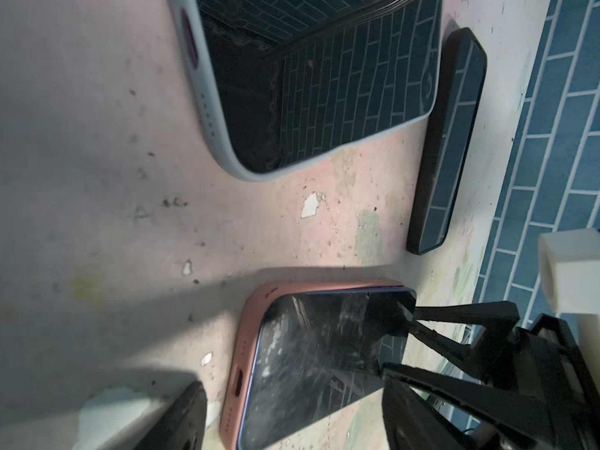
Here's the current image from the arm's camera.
Find the depth of the point at x=82, y=356. Measure in m.
0.064
camera to the point at x=244, y=242 distance pls
Measure in m.
0.096
Estimate how far from the lens the point at x=201, y=302 is. Measure in m.
0.087
